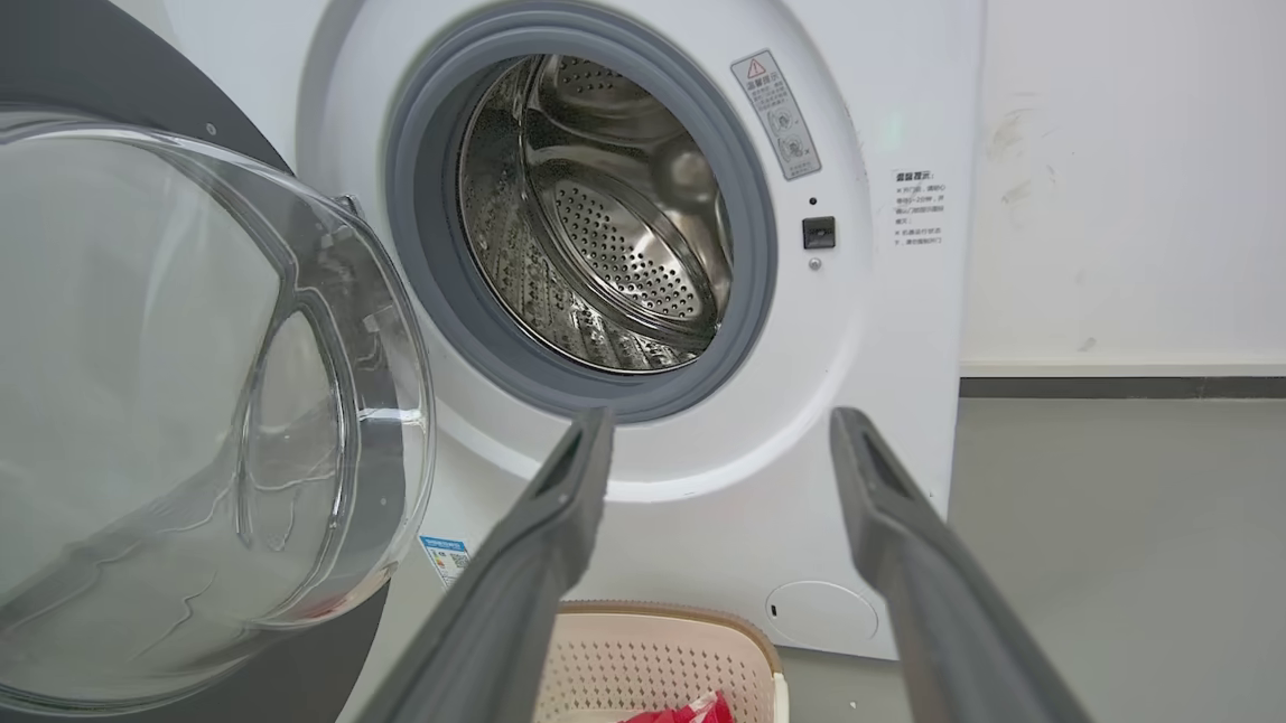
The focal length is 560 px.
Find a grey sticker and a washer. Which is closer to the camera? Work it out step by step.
Grey sticker: pixel (756, 69), depth: about 35.2 cm
Washer: pixel (657, 176), depth: about 78.6 cm
Depths: 35.2 < 78.6
Closer: grey sticker
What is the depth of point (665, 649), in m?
0.56
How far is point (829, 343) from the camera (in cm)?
43.3
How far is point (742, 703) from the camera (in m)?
0.55
